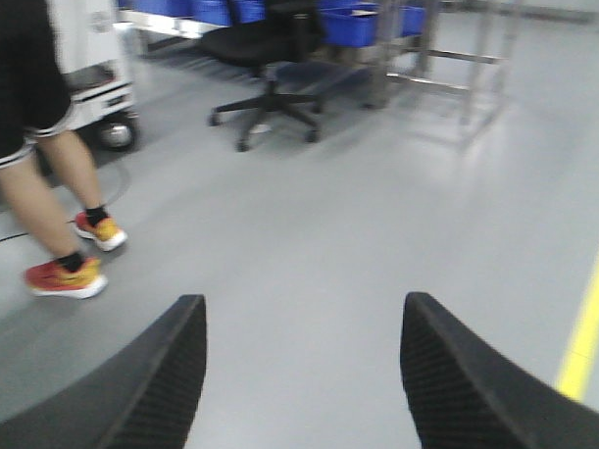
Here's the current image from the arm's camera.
Query: Tell me the distance between the camera and point (272, 118).
Result: approx. 2.66 m
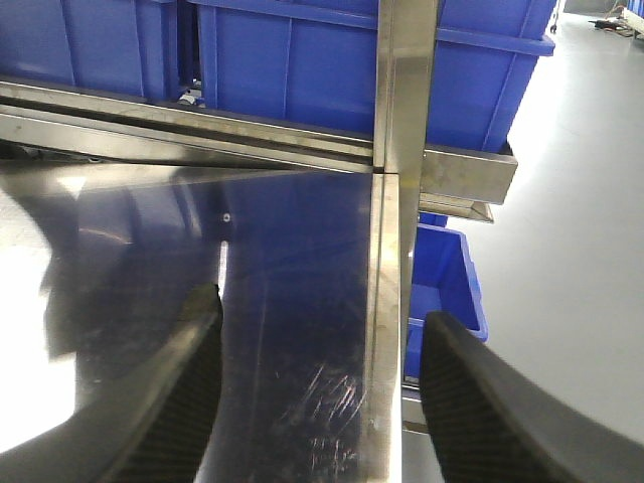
Query: Tell me the distance between the camera and point (559, 140).
Result: approx. 2.43 m
